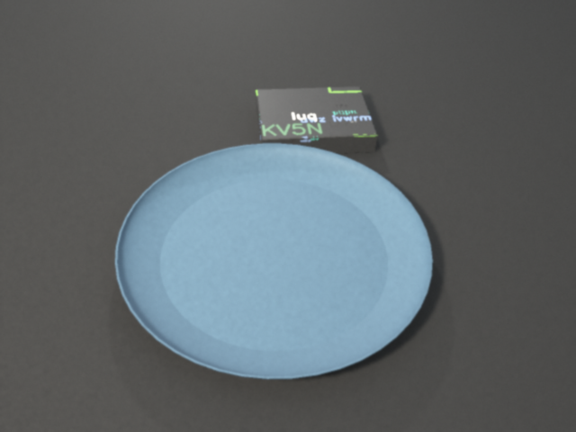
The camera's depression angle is 44 deg.
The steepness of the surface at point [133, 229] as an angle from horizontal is 34 deg.
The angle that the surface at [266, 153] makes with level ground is 36 deg.
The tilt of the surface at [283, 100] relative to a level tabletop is 0 deg.
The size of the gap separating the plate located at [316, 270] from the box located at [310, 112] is 0.6 cm.
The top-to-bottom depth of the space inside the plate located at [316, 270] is 1.2 cm.
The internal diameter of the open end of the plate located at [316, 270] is 17.6 cm.
